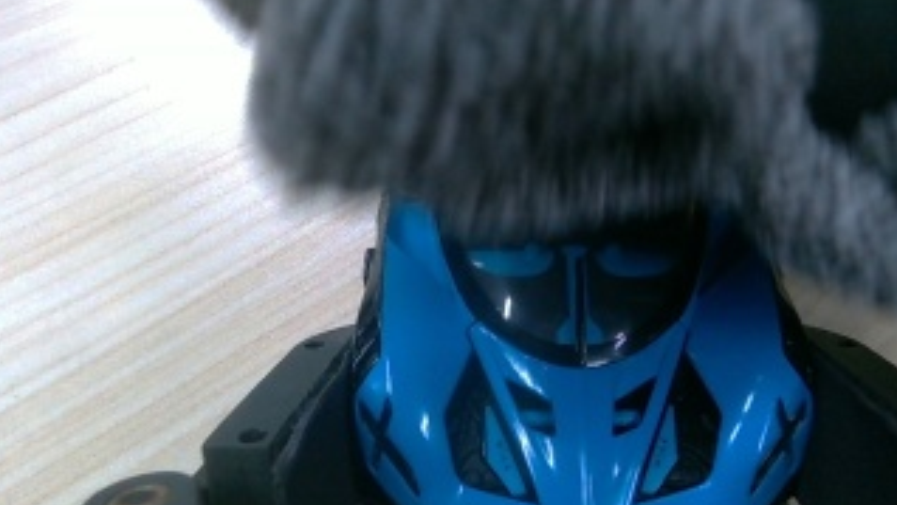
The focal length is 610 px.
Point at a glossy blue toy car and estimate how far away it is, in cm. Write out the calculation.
Location: (582, 404)
Opposite edges: (355, 408), (809, 421)
Span in pixels = √((809 - 355)² + (421 - 408)²) = 454 px
True span ≈ 5.8 cm
Depth = focal length · true span / span in pixels = 610 · 5.8 / 454 = 7.8 cm
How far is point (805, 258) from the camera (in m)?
0.064
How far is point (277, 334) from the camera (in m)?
0.116
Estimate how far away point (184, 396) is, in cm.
10.9
